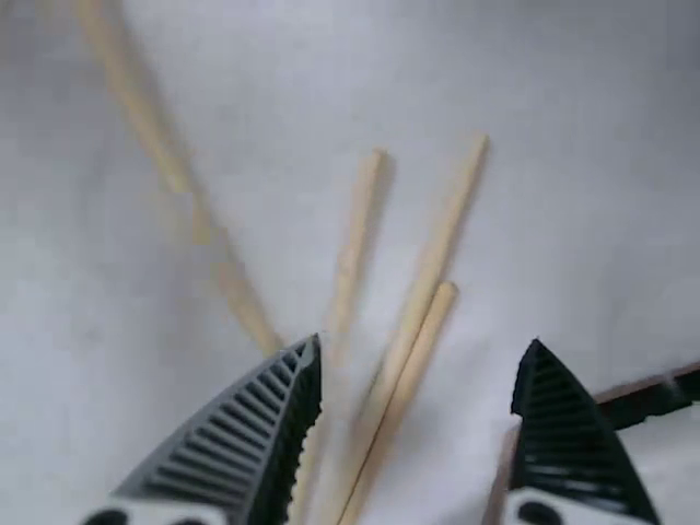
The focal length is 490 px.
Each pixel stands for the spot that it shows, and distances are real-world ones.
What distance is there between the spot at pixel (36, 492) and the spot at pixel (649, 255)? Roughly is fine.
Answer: around 0.23 meters
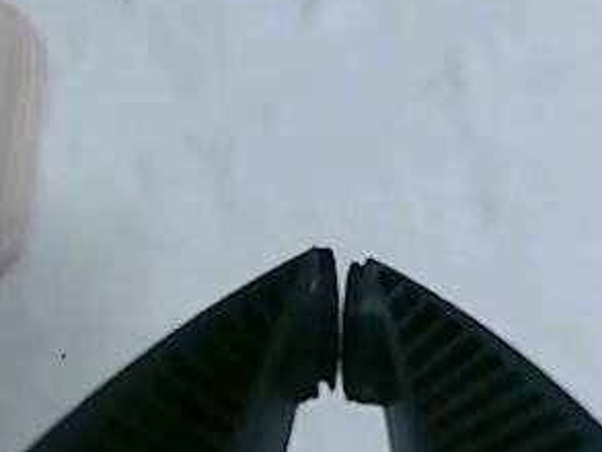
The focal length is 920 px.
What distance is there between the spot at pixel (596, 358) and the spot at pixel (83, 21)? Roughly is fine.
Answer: around 0.16 meters
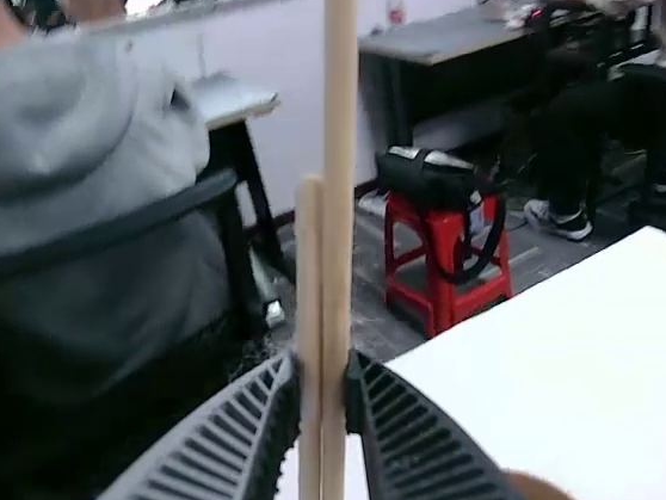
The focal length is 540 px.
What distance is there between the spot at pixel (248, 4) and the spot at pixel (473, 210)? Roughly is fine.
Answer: around 1.11 meters
